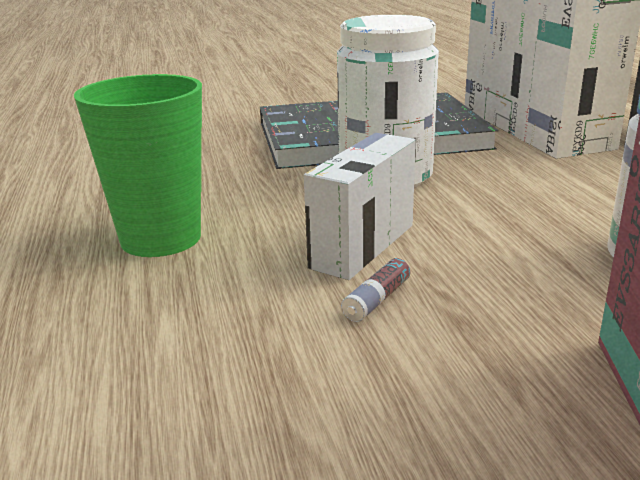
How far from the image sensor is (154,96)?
17.34 inches

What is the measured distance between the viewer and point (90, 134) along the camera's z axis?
39.3 cm

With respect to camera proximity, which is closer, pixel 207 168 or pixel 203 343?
pixel 203 343

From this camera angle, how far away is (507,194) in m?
0.50

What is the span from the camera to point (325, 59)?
0.92 m

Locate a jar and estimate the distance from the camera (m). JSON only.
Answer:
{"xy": [389, 83], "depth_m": 0.467}

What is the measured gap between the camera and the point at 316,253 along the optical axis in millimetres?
398

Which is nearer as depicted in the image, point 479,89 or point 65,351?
point 65,351

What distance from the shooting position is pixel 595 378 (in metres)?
0.31

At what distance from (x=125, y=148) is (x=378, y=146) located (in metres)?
0.15

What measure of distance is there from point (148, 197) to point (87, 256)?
0.06 meters

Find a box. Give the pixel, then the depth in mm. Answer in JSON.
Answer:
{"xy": [359, 204], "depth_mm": 383}

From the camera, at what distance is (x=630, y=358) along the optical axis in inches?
11.46

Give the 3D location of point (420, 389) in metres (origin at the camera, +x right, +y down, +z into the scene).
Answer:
(0.045, 0.066, 0.306)

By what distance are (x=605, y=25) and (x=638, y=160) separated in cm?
28.3

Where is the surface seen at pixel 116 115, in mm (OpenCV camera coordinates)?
(-111, -68, 376)

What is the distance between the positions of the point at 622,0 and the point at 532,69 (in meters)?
0.08

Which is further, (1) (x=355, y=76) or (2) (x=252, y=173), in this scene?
(2) (x=252, y=173)

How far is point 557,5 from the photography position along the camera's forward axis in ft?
1.73
